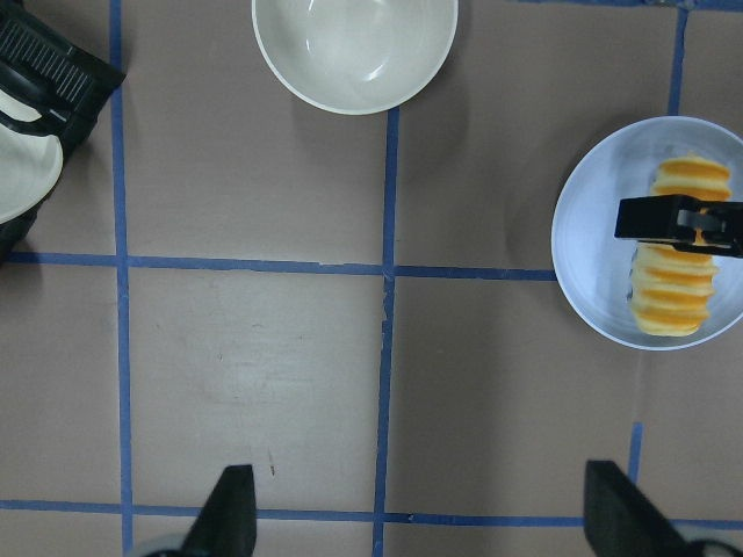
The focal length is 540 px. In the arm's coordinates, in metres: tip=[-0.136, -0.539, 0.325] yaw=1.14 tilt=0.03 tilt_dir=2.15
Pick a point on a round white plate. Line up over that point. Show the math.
Round white plate: at (592, 261)
Spot straight below the gripper: (385, 312)
Gap right in the picture ≈ 0.188 m
Gap up in the picture ≈ 0.043 m
Picture right, in the arm's axes = (cos(yaw), sin(yaw)) = (cos(1.14), sin(1.14)) = (0.418, 0.909)
Picture up, in the arm's axes = (-sin(yaw), cos(yaw)) = (-0.909, 0.418)
Move = gap right × picture right + gap up × picture up = 0.188 × (0.418, 0.909) + 0.043 × (-0.909, 0.418) = (0.039, 0.189) m
New position = tip + move = (-0.136, -0.539) + (0.039, 0.189) = (-0.097, -0.350) m
Length of the move = √(0.039² + 0.189²) = 0.193 m
Already lined up (within 0.02 m)? 0.193 ≥ 0.02, so no
